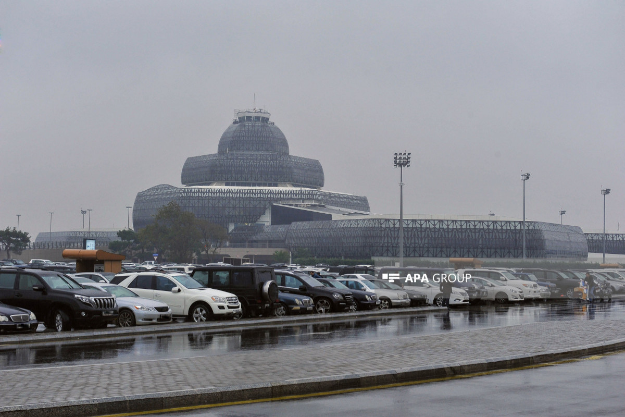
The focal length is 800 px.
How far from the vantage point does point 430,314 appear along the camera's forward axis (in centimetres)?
3312

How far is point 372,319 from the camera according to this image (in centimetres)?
2938

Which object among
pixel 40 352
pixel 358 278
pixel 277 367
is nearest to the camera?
pixel 277 367

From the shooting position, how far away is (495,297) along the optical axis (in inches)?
1709

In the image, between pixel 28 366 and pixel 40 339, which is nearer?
pixel 28 366

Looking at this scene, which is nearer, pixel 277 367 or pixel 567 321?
pixel 277 367

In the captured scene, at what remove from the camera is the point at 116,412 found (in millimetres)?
10453

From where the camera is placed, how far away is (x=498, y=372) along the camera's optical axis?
564 inches

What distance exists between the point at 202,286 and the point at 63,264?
4252cm

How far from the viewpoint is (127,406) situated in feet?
34.8

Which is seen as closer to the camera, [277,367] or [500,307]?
[277,367]

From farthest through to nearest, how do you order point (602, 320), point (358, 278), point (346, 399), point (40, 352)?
point (358, 278)
point (602, 320)
point (40, 352)
point (346, 399)

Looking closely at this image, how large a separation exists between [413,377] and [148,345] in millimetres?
7994

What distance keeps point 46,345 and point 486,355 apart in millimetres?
10380

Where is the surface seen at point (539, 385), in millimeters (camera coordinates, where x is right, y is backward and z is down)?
(3594, -12656, 2802)

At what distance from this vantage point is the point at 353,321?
92.2ft

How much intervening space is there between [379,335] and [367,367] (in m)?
8.23

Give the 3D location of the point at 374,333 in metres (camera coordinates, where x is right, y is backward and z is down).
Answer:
(1.77, -22.77, 3.57)

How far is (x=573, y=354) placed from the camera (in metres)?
17.0

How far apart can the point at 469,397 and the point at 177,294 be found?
55.5 feet

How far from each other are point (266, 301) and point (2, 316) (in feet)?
33.4

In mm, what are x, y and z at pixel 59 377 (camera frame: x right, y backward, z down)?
(-4085, -12875, 2725)

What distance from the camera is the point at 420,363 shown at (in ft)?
47.8
